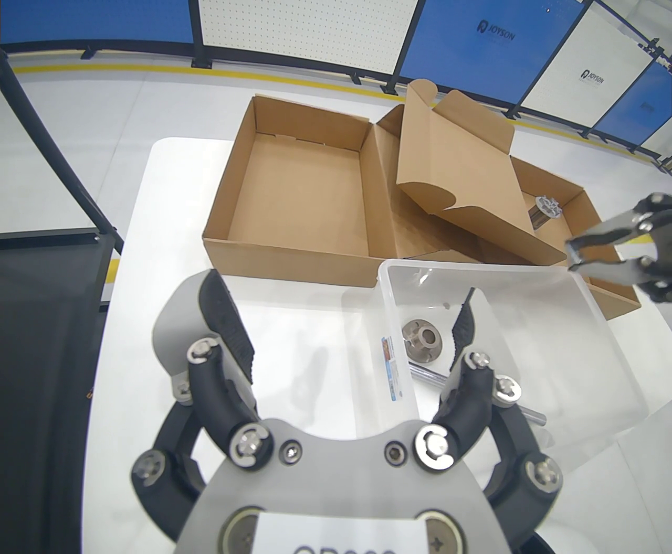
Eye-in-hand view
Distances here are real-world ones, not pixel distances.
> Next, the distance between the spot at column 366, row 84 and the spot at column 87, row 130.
1.842 meters.
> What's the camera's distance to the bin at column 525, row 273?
0.314 meters.
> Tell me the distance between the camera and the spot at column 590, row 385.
0.292 meters.
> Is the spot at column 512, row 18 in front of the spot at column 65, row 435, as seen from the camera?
No.
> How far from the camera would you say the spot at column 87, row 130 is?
1.202 meters.
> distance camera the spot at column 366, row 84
1.893 meters.
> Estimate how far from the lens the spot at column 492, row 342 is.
0.089 meters.
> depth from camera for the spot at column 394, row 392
0.231 meters.
